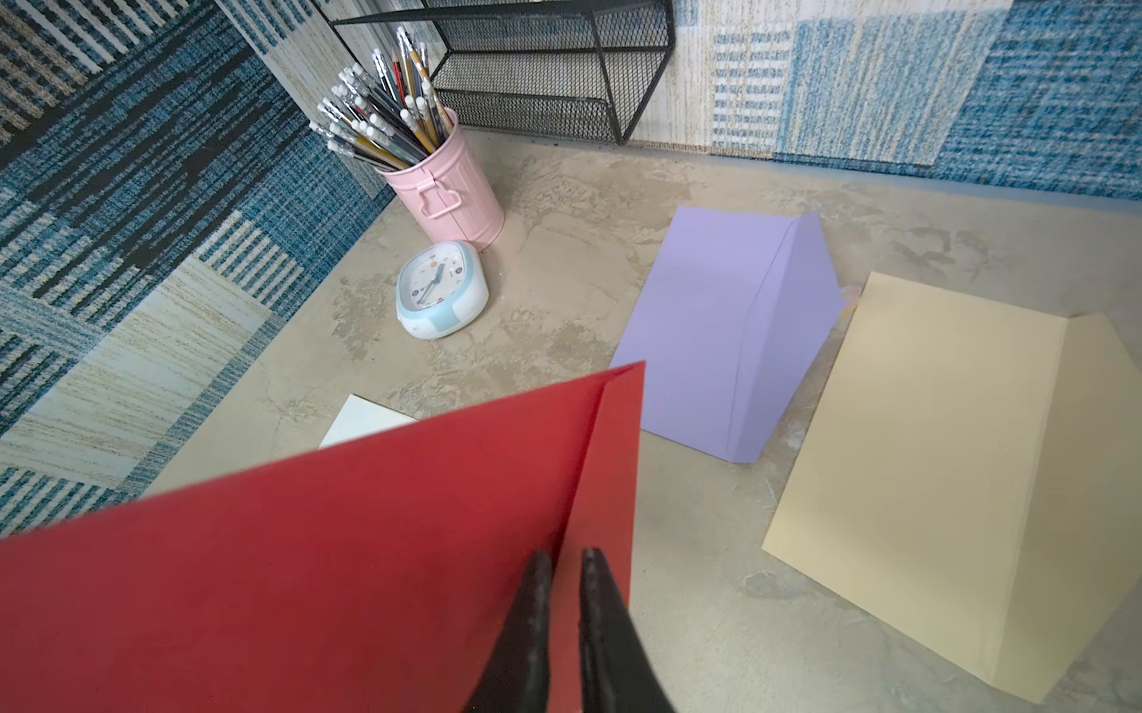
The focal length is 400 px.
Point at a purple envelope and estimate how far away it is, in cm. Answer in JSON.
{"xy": [739, 305], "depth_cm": 33.9}
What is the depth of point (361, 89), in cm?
35.1
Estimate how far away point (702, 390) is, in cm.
31.3
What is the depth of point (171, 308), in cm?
46.5
